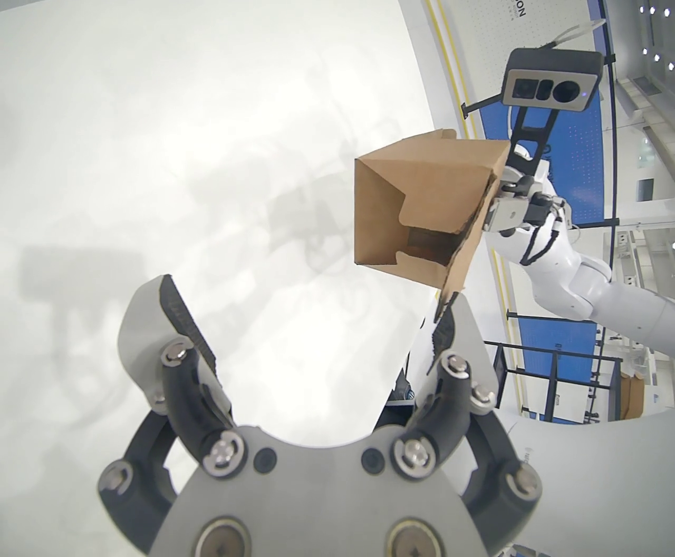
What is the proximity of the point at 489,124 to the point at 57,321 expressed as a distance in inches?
130.35

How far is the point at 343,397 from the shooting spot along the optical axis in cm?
36.1

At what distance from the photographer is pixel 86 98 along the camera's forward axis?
153 millimetres

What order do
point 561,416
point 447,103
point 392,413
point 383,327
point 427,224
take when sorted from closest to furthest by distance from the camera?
point 427,224, point 383,327, point 392,413, point 447,103, point 561,416

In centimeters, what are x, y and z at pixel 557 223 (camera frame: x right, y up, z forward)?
(24.6, 6.2, 25.0)

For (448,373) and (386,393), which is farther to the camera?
(386,393)

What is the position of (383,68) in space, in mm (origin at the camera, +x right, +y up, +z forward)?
(104, 365, 413)

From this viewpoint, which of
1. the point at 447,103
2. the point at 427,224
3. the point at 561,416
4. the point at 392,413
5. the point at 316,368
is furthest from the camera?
the point at 561,416

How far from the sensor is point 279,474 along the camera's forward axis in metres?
0.053

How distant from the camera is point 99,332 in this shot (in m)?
0.161

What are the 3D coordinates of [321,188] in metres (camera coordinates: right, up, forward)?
(-0.001, 0.120, 0.319)

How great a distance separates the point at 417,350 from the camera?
191.3 cm

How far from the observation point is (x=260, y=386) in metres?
0.258

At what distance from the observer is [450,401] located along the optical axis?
7.1 centimetres

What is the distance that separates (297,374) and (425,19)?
2.980 meters

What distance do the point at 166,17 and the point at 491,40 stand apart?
3.064 m

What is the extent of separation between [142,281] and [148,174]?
8.0 cm

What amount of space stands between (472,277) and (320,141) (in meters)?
2.826

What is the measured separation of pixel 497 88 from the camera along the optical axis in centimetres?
222.0

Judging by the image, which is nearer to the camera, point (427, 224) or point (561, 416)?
point (427, 224)

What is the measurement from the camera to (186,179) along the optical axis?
203mm

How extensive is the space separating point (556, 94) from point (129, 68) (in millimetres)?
324
